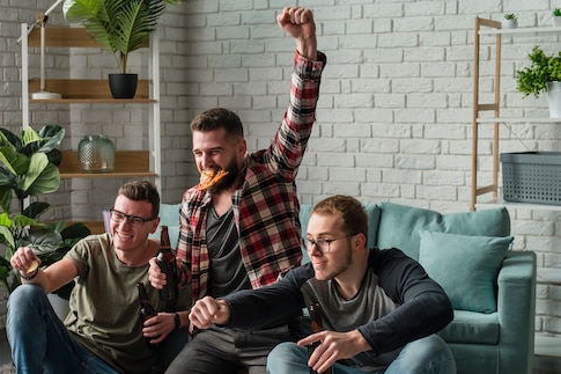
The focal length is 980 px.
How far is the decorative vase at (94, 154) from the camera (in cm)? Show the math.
Edges: (77, 154), (115, 154)
Real span: about 20.2 cm
Apparent span = 115 - 77 = 38 px
Distance = focal length * real span / apparent span = 980 * 20.2 / 38 = 520.9 cm
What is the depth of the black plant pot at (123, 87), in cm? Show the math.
Edges: (108, 84), (137, 84)
Real span: about 15.7 cm
Apparent span = 137 - 108 = 29 px
Distance = focal length * real span / apparent span = 980 * 15.7 / 29 = 530.6 cm
